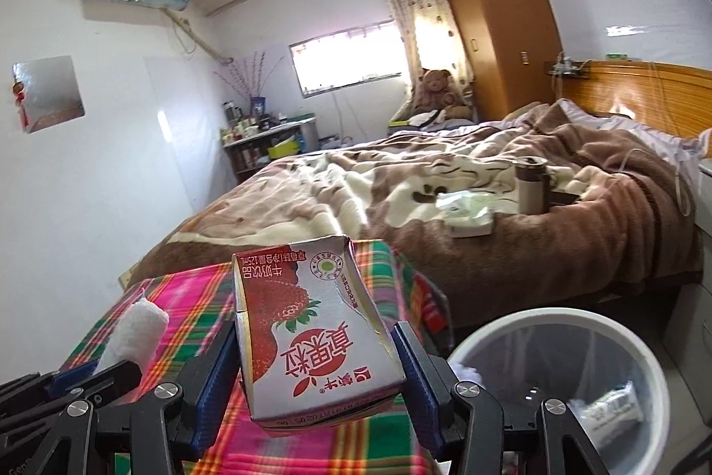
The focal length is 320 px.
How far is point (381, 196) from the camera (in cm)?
86.2
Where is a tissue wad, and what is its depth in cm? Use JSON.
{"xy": [133, 334], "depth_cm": 16.6}
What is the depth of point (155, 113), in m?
1.730
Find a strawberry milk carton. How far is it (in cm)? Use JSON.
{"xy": [315, 336], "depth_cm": 10.3}
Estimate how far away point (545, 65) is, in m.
1.313
